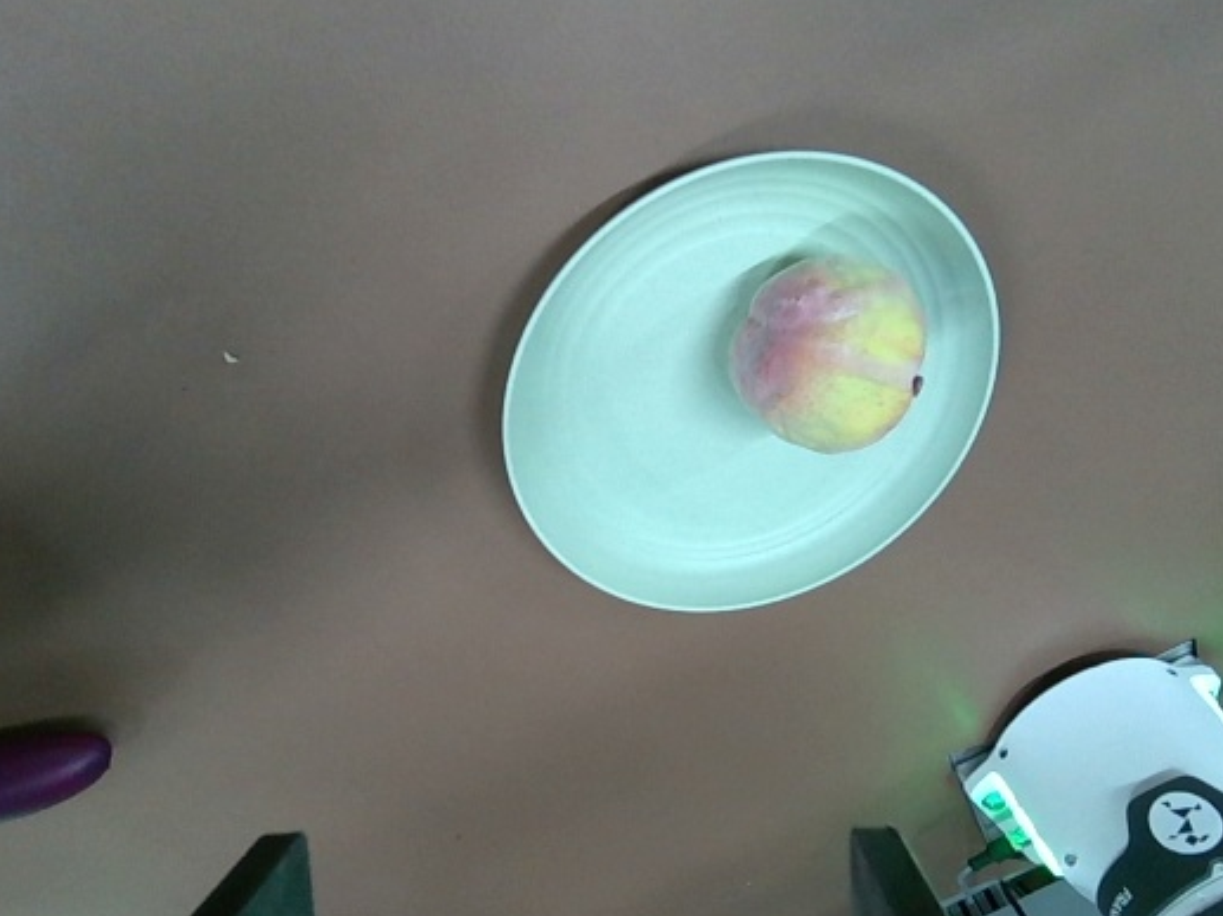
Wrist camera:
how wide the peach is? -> For the peach, the width is 7.0 centimetres.
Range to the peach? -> The peach lies at roughly 33.8 centimetres from the camera.
